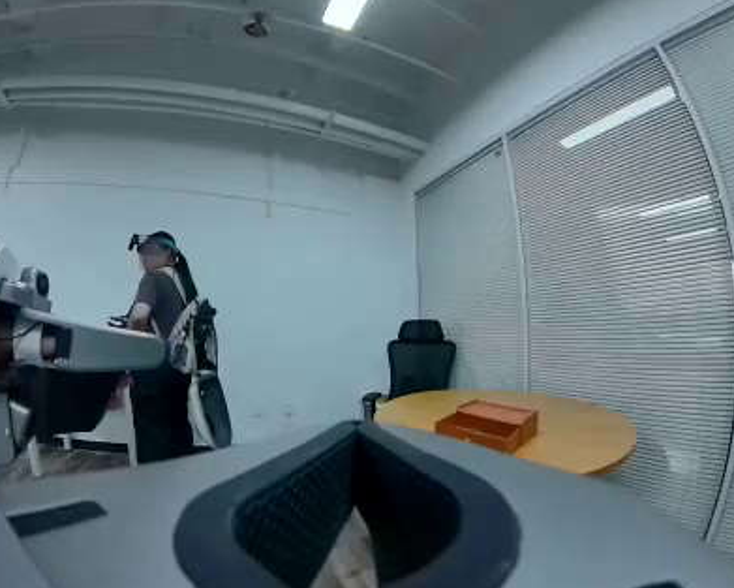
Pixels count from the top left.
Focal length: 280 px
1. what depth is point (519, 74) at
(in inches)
60.1
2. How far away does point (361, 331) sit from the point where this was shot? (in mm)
2612
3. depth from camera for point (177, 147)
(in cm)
213.0
